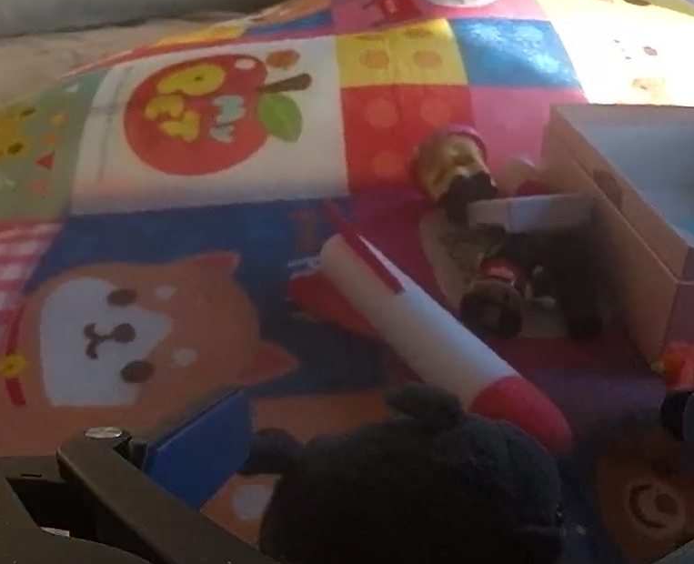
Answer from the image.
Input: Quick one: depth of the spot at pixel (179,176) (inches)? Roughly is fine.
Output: 18 inches
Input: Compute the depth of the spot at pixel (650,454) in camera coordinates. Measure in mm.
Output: 245 millimeters
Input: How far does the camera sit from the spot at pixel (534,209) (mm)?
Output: 335 millimeters
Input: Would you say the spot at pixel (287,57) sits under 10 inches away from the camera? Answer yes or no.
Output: No
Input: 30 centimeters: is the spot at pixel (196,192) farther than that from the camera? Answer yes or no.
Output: Yes
